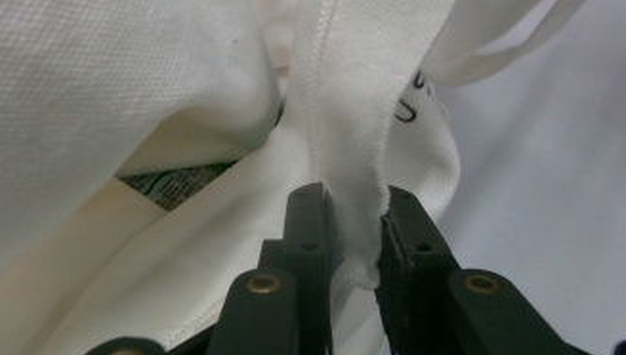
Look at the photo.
**Guess how far the point at 512,250 is from the lens. No need to be exact. Use a full sentence.**
The distance from the camera to the point at 512,250 is 21 cm.

**Tell me how far into the scene the point at 619,130 sits, measured from the camera. No need to be exact. Use a full sentence.**
The camera is separated from the point at 619,130 by 27 cm.

**Distance, the point at 317,315 to the point at 459,147? No need to be exact. Use a full sentence.**
The Euclidean distance from the point at 317,315 to the point at 459,147 measures 20 cm.

**Estimate the extra distance from the camera to the point at 459,147 compared with the point at 317,315. No need to be exact. Use a full sentence.**
The depth gap between the point at 317,315 and the farther point at 459,147 is 17 cm.

**I want the depth gap: how far behind the point at 451,354 is the point at 625,245? No need to be exact. Use a full sentence.**
The extra depth of the point at 625,245 over the point at 451,354 is 16 cm.

